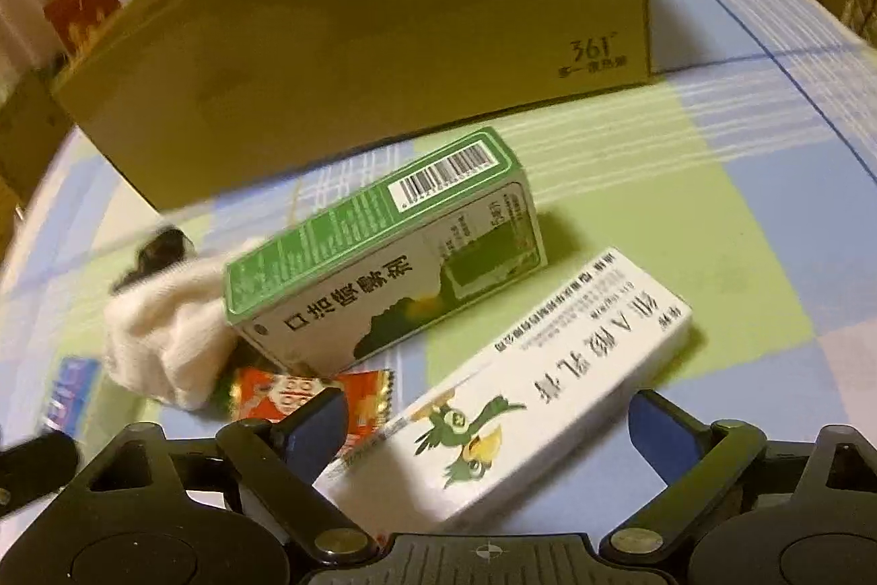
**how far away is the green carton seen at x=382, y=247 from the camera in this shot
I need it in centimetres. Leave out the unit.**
16.4

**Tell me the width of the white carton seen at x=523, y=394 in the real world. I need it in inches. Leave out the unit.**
1.7

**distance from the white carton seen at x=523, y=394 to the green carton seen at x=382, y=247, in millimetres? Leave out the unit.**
66

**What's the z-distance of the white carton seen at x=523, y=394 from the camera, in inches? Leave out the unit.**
5.8

